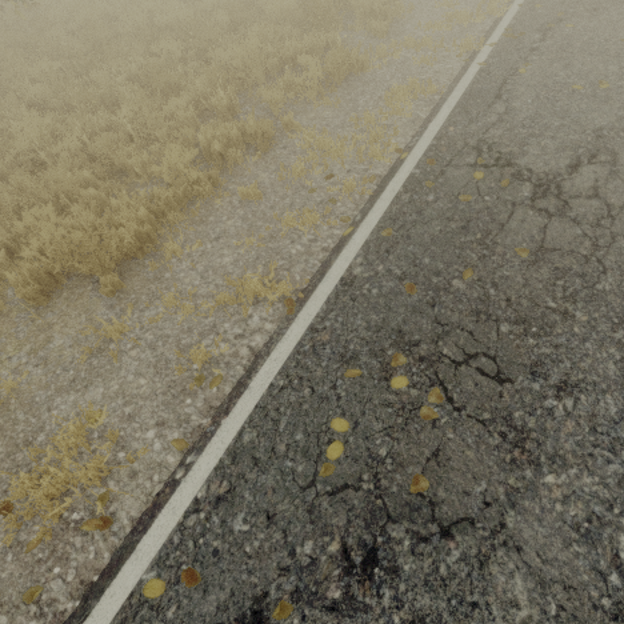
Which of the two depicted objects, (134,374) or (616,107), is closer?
(134,374)

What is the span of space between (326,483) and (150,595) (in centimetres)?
137

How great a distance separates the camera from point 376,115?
6563 millimetres

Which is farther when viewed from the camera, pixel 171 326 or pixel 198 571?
pixel 171 326

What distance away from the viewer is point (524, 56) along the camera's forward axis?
6834 millimetres

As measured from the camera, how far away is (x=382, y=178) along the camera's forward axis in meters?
5.57

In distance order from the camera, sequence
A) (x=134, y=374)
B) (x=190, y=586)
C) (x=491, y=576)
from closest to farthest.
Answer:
(x=491, y=576), (x=190, y=586), (x=134, y=374)

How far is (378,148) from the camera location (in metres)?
5.72

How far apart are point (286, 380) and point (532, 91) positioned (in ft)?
18.9

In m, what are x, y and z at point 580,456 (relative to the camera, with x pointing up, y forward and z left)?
(-1.06, 3.08, -1.97)

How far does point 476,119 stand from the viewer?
591 cm

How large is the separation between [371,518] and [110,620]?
185 centimetres

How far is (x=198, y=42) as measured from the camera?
8.18 meters

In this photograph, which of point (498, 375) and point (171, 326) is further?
point (171, 326)

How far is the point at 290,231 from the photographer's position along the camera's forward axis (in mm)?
5197

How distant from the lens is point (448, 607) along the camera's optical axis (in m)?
2.67

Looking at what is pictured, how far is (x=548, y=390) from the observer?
134 inches

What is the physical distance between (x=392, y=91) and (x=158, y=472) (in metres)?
6.41

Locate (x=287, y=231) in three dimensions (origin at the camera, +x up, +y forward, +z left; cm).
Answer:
(98, 516, 29)

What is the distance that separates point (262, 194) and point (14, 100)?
5456 mm

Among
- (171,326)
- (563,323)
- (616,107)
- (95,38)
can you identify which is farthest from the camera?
(95,38)

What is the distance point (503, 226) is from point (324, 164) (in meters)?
2.51

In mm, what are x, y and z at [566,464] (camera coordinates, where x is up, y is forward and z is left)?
(-1106, 3060, -1848)
